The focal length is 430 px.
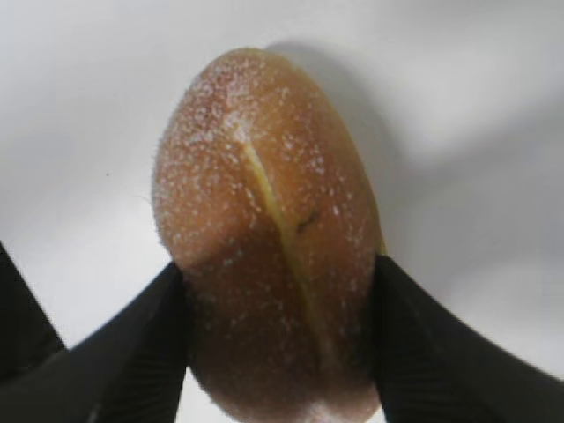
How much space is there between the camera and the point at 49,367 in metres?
0.07

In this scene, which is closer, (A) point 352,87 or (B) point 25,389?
(B) point 25,389

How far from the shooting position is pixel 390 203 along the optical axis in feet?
0.49

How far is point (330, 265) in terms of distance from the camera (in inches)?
3.83

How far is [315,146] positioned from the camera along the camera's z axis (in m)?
0.10

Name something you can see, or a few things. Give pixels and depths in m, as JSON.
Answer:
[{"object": "bread", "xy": [272, 238], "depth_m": 0.094}]

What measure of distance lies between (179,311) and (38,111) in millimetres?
126

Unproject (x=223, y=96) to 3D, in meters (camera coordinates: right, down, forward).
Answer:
(-0.014, -0.023, 0.102)

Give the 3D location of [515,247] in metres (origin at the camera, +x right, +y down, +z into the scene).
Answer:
(0.076, 0.017, 0.144)

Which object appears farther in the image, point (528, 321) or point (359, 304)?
point (528, 321)

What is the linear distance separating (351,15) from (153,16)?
70 mm

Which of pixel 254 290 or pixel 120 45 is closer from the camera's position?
pixel 254 290

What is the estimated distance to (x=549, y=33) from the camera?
0.422ft

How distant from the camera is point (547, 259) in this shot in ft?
0.47

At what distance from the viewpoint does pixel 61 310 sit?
0.649 feet

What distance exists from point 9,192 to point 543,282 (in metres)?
0.21

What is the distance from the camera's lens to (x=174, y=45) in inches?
6.18
